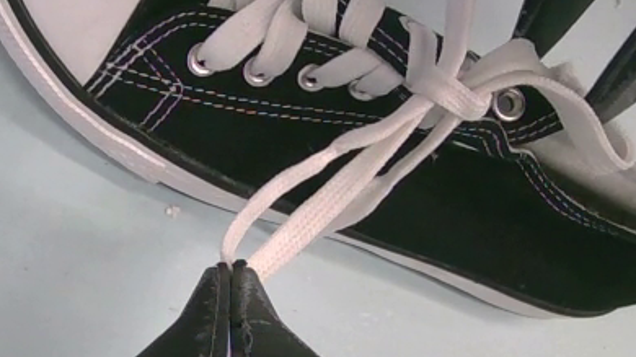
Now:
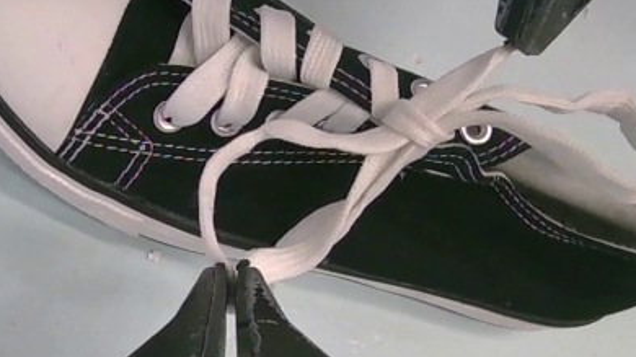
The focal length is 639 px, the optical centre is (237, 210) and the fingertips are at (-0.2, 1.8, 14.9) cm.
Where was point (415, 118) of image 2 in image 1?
[448, 87]
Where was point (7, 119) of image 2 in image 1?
[37, 47]
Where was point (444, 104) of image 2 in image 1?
[479, 75]
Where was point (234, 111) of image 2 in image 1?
[269, 61]
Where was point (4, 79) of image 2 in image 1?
[39, 4]
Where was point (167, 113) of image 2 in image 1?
[201, 56]
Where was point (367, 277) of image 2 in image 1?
[386, 248]
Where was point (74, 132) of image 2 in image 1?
[105, 66]
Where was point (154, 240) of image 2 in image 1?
[173, 189]
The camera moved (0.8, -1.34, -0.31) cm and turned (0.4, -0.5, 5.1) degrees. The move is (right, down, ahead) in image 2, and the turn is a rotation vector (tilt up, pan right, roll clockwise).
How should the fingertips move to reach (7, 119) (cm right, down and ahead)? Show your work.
Match in image 1: (37, 47)
Lens distortion: small
Corrected for the turn = (37, 47) rotated by (-0.4, 0.5, -5.1) degrees = (30, 70)
Disparity in y = 70 - 119 = -49 px
Pixels from centre = 70 - 210 = -140 px
Depth = (focal length * move down - pixels from centre * move ahead) / disparity = (639 * (-1.34) - (-140) * (-0.31)) / (-49) = (-856.26 - 43.4) / (-49) = -899.66 / (-49) = 18.4 cm
Right of the camera = (x - centre x) * depth / focal length = (7 - 237) * 18.4 / 639 = -6.6 cm
Down from the camera = (y - centre y) * depth / focal length = (119 - 210) * 18.4 / 639 = -2.6 cm
From the fingertips = (right, down, depth) - fingertips = (-6.6, -2.6, 18.4) - (-0.2, 1.8, 14.9) = (-6.4, -4.4, 3.5) cm
Between the fingers? no
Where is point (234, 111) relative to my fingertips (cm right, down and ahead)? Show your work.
Match in image 1: (269, 61)
Lens distortion: small
Corrected for the turn = (269, 61) rotated by (-0.4, 0.5, -5.1) degrees = (261, 63)
Disparity in y = 63 - 111 = -48 px
Pixels from centre = 63 - 210 = -147 px
Depth = (focal length * move down - pixels from centre * move ahead) / disparity = (639 * (-1.34) - (-147) * (-0.31)) / (-48) = (-856.26 - 45.57) / (-48) = -901.83 / (-48) = 18.8 cm
Right of the camera = (x - centre x) * depth / focal length = (234 - 237) * 18.8 / 639 = -0.1 cm
Down from the camera = (y - centre y) * depth / focal length = (111 - 210) * 18.8 / 639 = -2.9 cm
From the fingertips = (right, down, depth) - fingertips = (-0.1, -2.9, 18.8) - (-0.2, 1.8, 14.9) = (0.1, -4.7, 3.9) cm
Between the fingers? no
